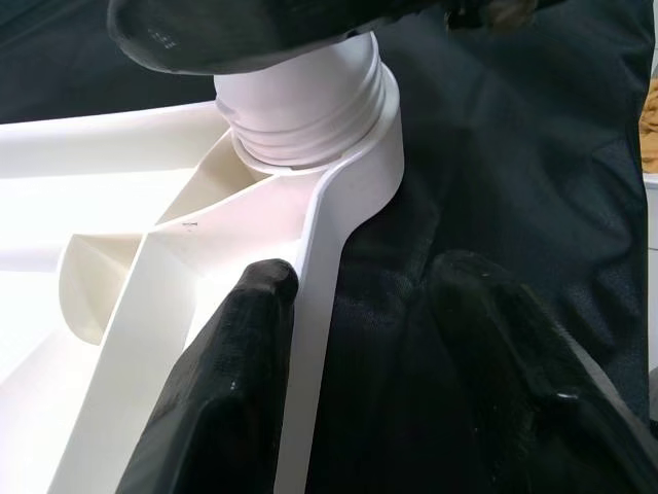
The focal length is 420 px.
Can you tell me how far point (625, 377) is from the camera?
10.2cm

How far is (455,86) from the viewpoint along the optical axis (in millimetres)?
163

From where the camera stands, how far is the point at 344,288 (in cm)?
13.3

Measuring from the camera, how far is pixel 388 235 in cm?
13.8

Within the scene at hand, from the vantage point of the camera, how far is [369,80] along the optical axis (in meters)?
0.112

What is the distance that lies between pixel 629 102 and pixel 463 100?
54 mm

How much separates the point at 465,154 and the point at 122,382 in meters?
0.129

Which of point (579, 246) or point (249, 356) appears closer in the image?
point (249, 356)

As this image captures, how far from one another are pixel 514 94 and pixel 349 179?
8.3 centimetres

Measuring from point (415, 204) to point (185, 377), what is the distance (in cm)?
9.9

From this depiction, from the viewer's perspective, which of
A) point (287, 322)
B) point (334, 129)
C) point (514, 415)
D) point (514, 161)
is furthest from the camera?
point (514, 161)

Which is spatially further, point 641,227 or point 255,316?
point 641,227

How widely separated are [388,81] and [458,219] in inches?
1.88

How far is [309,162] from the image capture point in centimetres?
11.3

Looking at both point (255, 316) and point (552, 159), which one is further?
point (552, 159)

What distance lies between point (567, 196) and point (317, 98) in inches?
3.26

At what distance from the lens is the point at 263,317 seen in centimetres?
7.2

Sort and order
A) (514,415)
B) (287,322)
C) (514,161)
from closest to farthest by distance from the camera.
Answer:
(514,415) → (287,322) → (514,161)

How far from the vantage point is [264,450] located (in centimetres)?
6.6

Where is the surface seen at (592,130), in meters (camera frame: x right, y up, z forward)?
(0.086, 0.039, 0.139)

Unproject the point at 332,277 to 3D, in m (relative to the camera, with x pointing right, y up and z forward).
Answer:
(0.000, -0.009, 0.122)

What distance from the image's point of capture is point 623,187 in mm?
125

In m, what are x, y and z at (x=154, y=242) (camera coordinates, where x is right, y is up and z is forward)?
(-0.058, 0.002, 0.136)
